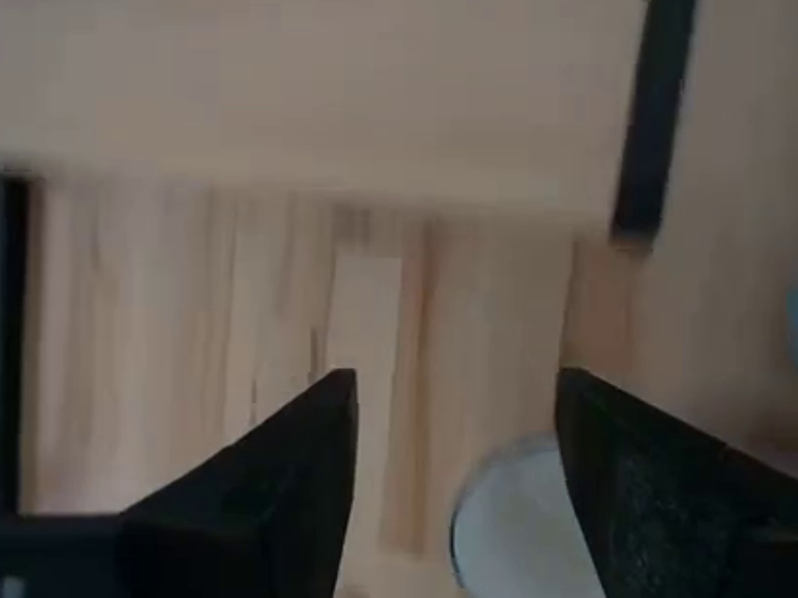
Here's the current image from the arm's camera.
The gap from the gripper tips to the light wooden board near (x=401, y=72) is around 12.2 cm.
